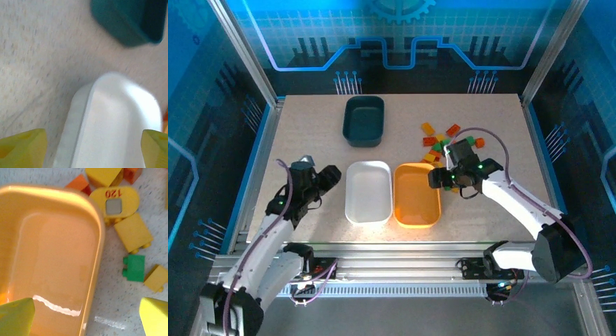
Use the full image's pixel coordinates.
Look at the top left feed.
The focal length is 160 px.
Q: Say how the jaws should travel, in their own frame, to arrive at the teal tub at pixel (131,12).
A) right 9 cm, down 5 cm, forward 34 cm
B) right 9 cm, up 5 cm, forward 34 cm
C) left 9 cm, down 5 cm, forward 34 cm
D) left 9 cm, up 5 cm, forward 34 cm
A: B
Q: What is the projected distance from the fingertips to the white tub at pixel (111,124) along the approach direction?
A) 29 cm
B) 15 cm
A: B
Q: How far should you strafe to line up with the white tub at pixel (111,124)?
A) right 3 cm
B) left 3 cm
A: A
